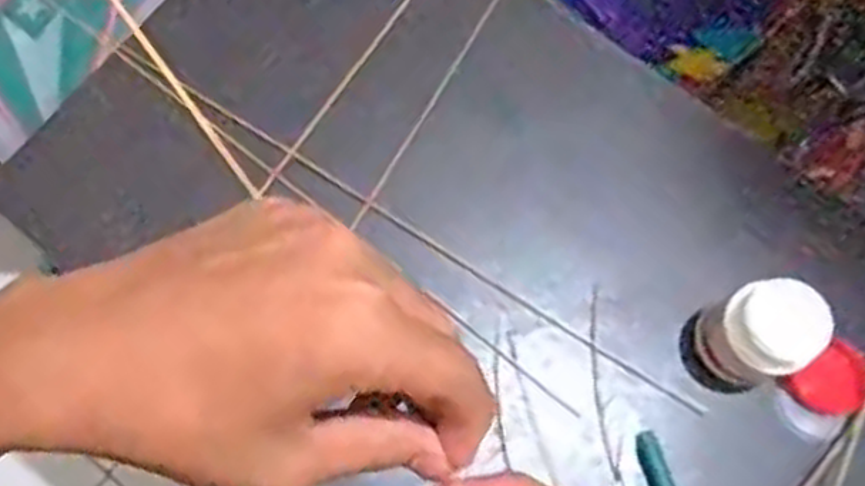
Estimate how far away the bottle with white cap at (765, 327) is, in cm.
63.4
